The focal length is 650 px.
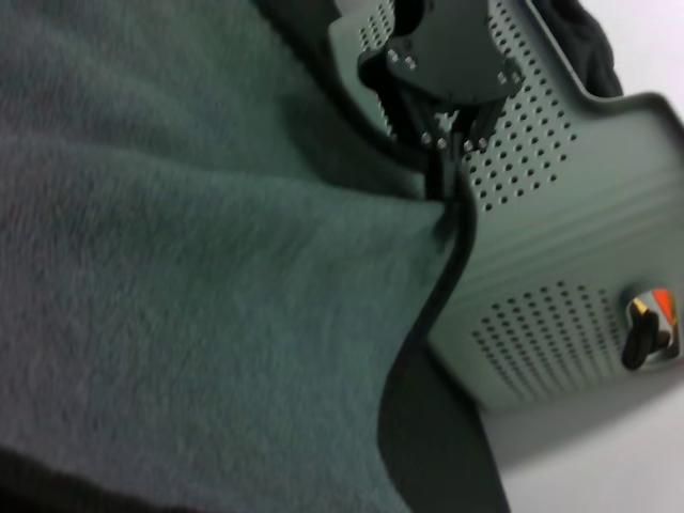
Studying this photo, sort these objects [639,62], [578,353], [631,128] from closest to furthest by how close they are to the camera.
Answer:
[631,128] → [578,353] → [639,62]

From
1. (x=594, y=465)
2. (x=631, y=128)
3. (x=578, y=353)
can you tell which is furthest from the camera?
(x=594, y=465)

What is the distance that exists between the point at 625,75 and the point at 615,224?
35.5cm

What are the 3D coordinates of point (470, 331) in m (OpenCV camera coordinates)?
(0.079, 0.048, 0.419)

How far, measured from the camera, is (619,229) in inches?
14.60

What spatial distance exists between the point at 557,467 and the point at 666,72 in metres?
0.40

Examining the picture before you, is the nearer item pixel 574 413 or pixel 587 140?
pixel 587 140

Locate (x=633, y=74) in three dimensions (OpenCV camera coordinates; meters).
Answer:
(0.285, -0.185, 0.655)

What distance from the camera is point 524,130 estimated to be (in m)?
0.40

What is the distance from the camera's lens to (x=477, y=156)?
1.317ft

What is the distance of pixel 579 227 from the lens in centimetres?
37.3

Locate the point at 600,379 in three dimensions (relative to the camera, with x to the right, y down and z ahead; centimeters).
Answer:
(19.4, 9.4, 50.6)

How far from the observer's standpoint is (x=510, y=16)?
437 millimetres

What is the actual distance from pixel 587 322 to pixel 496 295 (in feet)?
0.23

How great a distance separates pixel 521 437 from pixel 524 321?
0.19 m

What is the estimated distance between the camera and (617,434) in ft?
1.76

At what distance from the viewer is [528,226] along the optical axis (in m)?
0.38

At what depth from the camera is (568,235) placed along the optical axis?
375mm

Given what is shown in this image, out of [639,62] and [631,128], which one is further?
[639,62]

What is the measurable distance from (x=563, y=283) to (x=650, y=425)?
0.711ft

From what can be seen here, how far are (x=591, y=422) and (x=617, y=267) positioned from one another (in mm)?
214

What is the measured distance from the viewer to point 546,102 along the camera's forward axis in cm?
39.7

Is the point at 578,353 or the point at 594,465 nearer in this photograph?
the point at 578,353
